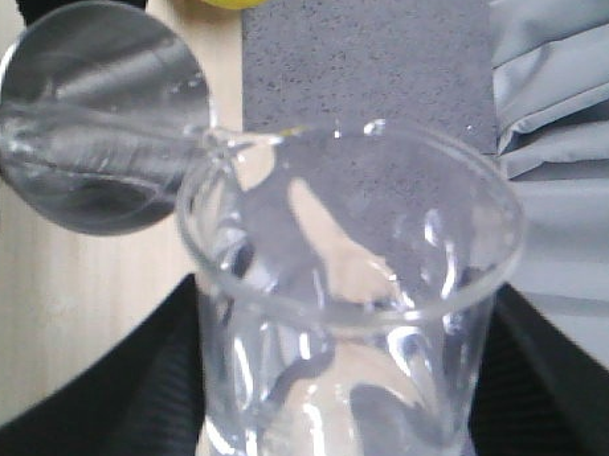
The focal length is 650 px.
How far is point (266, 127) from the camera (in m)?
0.409
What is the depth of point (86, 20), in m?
0.128
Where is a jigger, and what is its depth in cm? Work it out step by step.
Position in the image: (98, 132)
Edges: (42, 213), (154, 17)
Size in the image = √((154 − 42)² + (213 − 17)²) = 226 px
Actual size ≈ 4.5 cm
Depth = focal length × actual size / size in the image = 650 × 4.5 / 226 = 12.9 cm
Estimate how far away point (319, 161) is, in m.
0.184
